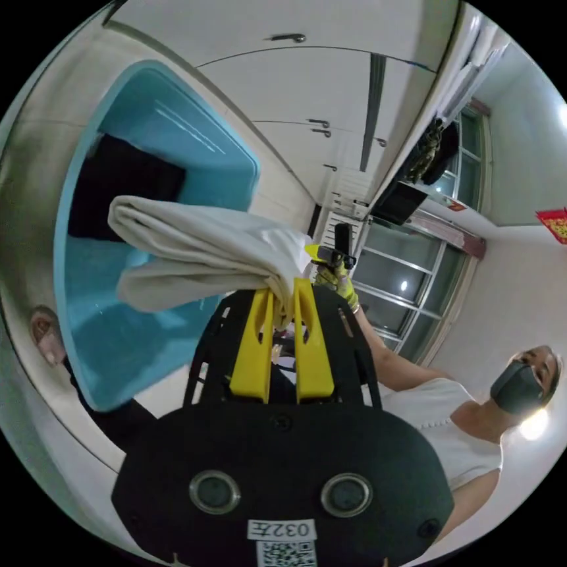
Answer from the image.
the spot at x=403, y=292 range from camera - 2.8 m
distance from the spot at x=310, y=201 to the spot at x=430, y=361 - 3.4 m
distance from camera to the spot at x=413, y=203 - 1.7 m
which farther the spot at x=367, y=236 vs the spot at x=310, y=201 - the spot at x=367, y=236
the spot at x=414, y=288-the spot at x=251, y=129 closer to camera - the spot at x=251, y=129
distance camera to the spot at x=430, y=361 - 2.5 m
